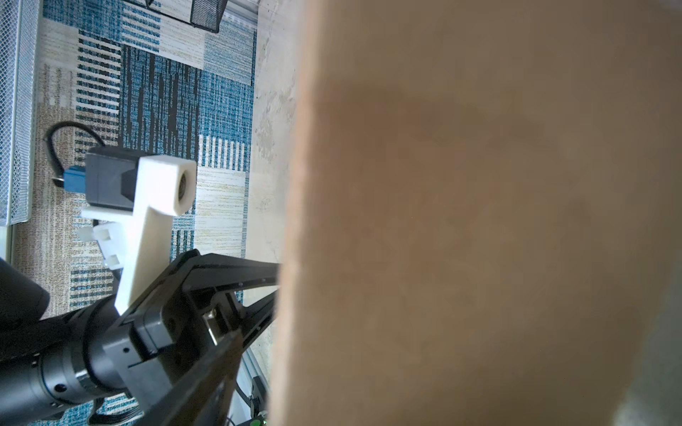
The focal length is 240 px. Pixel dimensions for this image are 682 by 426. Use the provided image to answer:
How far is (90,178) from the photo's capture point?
129 mm

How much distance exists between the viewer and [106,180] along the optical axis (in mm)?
131

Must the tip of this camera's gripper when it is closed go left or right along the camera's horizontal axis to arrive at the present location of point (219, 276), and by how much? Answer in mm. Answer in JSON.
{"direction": "left", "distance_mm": 81}

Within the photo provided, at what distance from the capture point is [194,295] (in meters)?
0.153

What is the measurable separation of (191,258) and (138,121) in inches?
19.34

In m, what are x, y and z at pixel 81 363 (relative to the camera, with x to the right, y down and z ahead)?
(-0.153, 0.086, 0.143)

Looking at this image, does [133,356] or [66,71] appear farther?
[66,71]

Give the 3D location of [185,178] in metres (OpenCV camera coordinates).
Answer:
(-0.094, -0.019, 0.149)

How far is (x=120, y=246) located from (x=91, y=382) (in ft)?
0.256

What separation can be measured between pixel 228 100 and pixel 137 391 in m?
0.608

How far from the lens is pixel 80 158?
0.464 metres

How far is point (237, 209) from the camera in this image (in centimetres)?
63.0

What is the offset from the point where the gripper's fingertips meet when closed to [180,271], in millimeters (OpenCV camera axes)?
(-110, -10, 76)

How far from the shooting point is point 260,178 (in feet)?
1.576

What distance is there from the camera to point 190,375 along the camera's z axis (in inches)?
2.77

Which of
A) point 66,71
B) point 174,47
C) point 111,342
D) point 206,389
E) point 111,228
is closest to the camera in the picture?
point 206,389

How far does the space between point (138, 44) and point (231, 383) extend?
673 millimetres

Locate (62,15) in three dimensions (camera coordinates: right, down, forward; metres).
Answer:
(-0.501, -0.333, 0.438)

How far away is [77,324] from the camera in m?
0.155

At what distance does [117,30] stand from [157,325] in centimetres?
62.9

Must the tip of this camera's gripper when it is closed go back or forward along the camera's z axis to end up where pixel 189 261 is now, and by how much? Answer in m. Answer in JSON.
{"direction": "forward", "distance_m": 0.088}

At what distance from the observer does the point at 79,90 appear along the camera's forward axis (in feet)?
1.497

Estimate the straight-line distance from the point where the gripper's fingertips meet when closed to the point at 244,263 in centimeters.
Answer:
11.5

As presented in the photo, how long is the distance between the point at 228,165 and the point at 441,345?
2.125 feet

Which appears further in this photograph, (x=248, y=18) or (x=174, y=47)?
(x=248, y=18)

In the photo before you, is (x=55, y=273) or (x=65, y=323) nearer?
(x=65, y=323)

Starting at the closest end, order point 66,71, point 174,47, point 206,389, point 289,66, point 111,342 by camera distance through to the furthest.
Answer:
point 206,389, point 111,342, point 289,66, point 66,71, point 174,47
